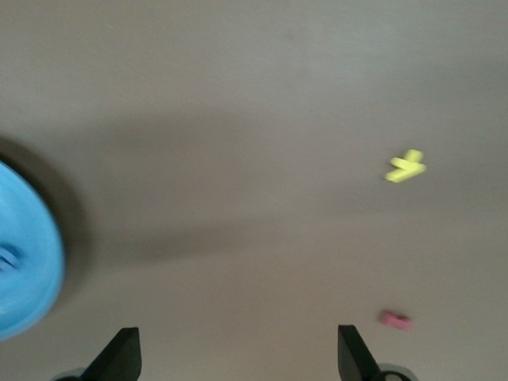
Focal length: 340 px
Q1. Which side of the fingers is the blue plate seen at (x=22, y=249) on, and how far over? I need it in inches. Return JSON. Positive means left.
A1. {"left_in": 8.4}

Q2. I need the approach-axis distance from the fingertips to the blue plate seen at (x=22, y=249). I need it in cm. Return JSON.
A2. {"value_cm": 15.6}

